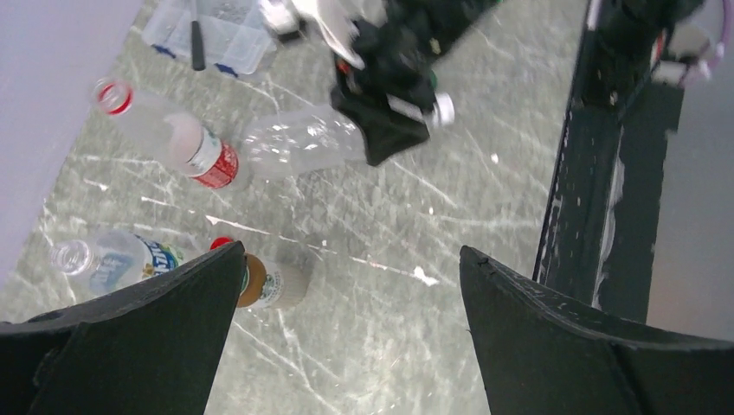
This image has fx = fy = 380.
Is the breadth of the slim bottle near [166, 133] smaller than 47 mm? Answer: no
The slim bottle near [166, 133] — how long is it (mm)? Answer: approx. 174 mm
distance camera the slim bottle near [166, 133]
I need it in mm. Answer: approx. 372 mm
